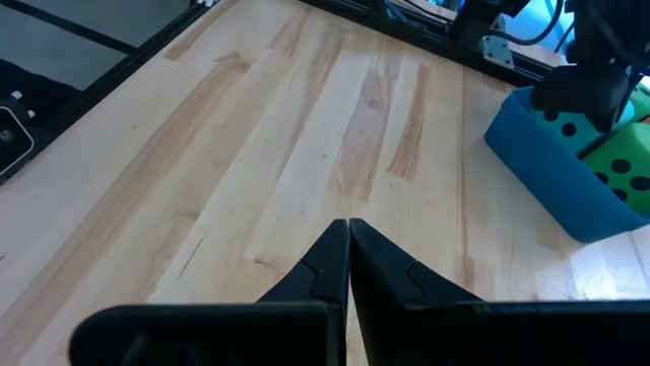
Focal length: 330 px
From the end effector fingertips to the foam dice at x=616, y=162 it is forty centimetres.
